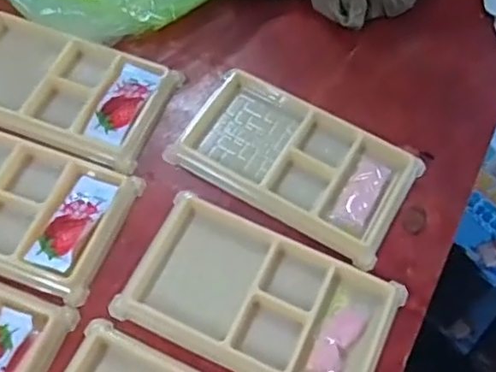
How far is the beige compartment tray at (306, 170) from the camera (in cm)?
35.5
